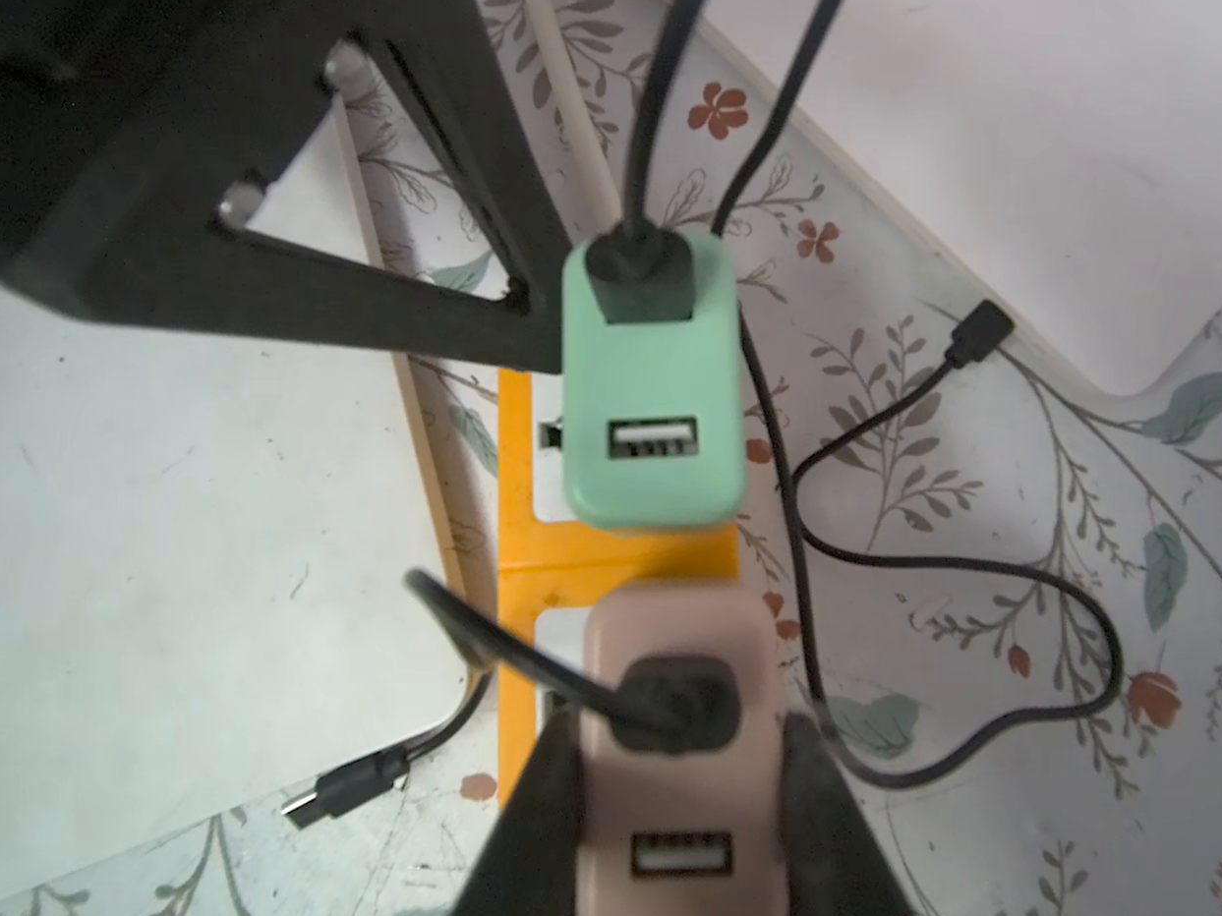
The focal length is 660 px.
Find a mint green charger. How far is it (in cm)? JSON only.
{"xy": [654, 377], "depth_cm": 8.9}
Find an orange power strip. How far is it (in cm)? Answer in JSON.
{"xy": [562, 561], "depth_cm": 12.0}
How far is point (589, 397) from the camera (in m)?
0.09
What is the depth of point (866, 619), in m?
0.16
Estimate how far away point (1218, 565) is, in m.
0.16
